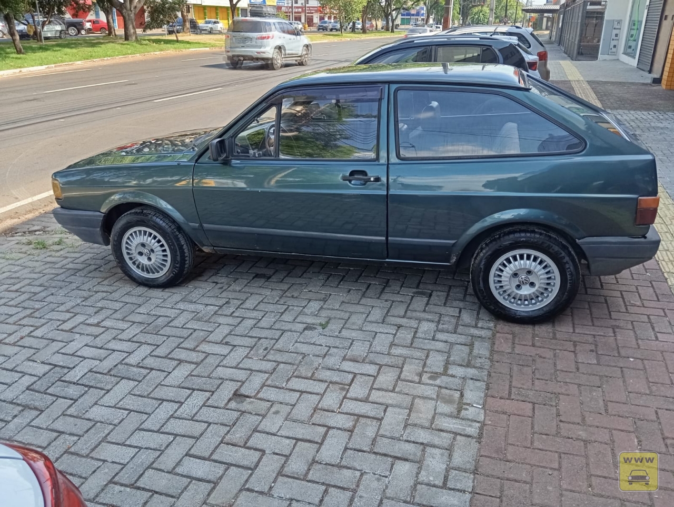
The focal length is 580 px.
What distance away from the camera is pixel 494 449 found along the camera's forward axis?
118 inches

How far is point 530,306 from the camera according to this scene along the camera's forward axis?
13.6ft

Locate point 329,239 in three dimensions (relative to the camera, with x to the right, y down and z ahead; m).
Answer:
(-0.05, -0.10, 4.38)

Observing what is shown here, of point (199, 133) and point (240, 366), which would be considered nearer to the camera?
point (240, 366)

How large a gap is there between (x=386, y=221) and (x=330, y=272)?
41.0 inches

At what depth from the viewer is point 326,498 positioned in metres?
2.72

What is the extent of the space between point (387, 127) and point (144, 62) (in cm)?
2539

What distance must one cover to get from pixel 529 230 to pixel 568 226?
250 millimetres

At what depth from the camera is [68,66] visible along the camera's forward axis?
78.1 feet

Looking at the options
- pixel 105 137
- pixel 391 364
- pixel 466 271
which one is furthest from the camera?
pixel 105 137

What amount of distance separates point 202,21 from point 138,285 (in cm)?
6714

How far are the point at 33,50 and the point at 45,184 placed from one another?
72.6ft

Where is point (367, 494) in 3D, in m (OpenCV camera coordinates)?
(0.15, 1.14, 2.73)

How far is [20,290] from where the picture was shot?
490 cm

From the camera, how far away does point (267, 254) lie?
4.68m

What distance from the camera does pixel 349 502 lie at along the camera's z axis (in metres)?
2.69

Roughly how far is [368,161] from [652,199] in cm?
188

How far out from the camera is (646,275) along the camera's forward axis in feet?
16.2

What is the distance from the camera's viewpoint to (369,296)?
15.2 feet

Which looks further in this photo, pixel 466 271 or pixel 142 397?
pixel 466 271

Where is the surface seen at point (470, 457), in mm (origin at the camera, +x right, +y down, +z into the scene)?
(675, 1034, 2939)

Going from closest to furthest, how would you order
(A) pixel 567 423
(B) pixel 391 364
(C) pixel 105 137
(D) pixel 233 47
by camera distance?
(A) pixel 567 423
(B) pixel 391 364
(C) pixel 105 137
(D) pixel 233 47

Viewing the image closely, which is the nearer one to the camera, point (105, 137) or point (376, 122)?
point (376, 122)
